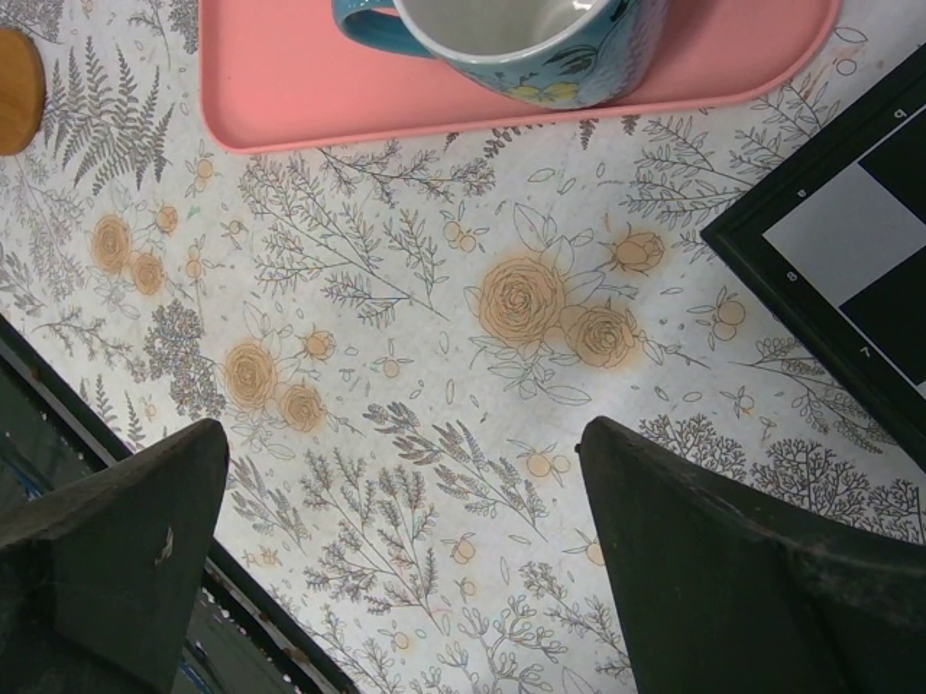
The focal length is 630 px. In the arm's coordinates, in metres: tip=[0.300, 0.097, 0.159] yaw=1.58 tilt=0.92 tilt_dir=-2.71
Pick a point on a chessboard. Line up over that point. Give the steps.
Chessboard: at (867, 239)
Spot straight below the gripper: (568, 375)
Gap right in the image ≈ 0.108 m
Gap up in the image ≈ 0.052 m
Image right, in the arm's axes = (cos(yaw), sin(yaw)) = (cos(1.58), sin(1.58)) = (-0.009, 1.000)
Image up, in the arm's axes = (-sin(yaw), cos(yaw)) = (-1.000, -0.009)
Move = gap right × image right + gap up × image up = 0.108 × (-0.009, 1.000) + 0.052 × (-1.000, -0.009) = (-0.053, 0.108) m
Target = tip + move = (0.300, 0.097) + (-0.053, 0.108) = (0.247, 0.205) m
Distance to move = √((-0.053)² + 0.108²) = 0.120 m
Already lined up (within 0.02 m)? 0.120 ≥ 0.02, so no
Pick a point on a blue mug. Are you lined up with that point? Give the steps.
Blue mug: at (556, 54)
Spot straight below the gripper: (568, 375)
Gap right in the image ≈ 0.023 m
Gap up in the image ≈ 0.101 m
Image right, in the arm's axes = (cos(yaw), sin(yaw)) = (cos(1.58), sin(1.58)) = (-0.009, 1.000)
Image up, in the arm's axes = (-sin(yaw), cos(yaw)) = (-1.000, -0.009)
Move = gap right × image right + gap up × image up = 0.023 × (-0.009, 1.000) + 0.101 × (-1.000, -0.009) = (-0.101, 0.022) m
Target = tip + move = (0.300, 0.097) + (-0.101, 0.022) = (0.199, 0.119) m
Distance to move = √((-0.101)² + 0.022²) = 0.103 m
Lined up (within 0.02 m)? 0.103 ≥ 0.02, so no
